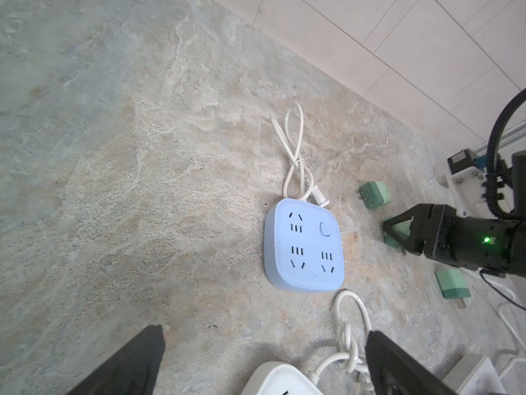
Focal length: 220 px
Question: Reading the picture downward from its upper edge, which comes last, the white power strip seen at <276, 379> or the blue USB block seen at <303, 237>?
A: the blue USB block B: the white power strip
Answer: B

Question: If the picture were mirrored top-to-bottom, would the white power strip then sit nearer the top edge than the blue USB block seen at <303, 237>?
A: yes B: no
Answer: A

